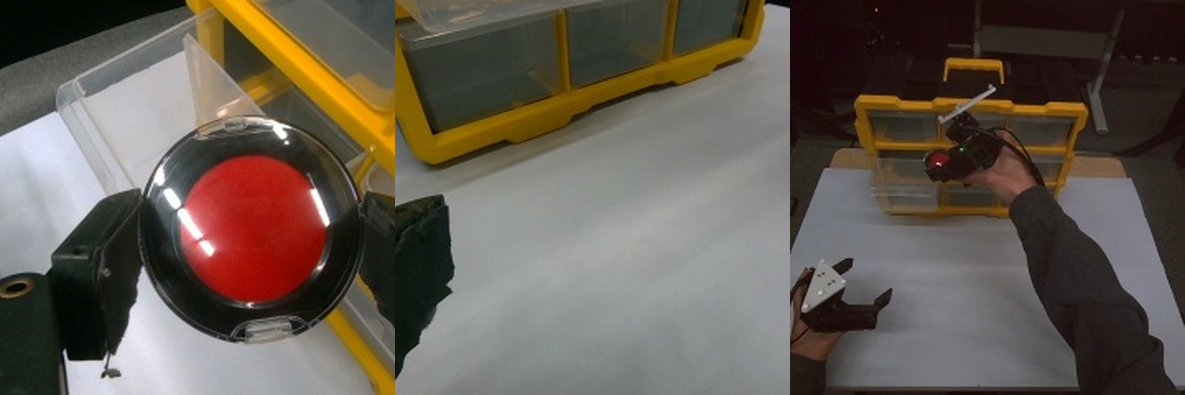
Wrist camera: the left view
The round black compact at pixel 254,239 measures 52 millimeters across.
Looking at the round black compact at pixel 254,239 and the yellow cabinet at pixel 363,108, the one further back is the yellow cabinet.
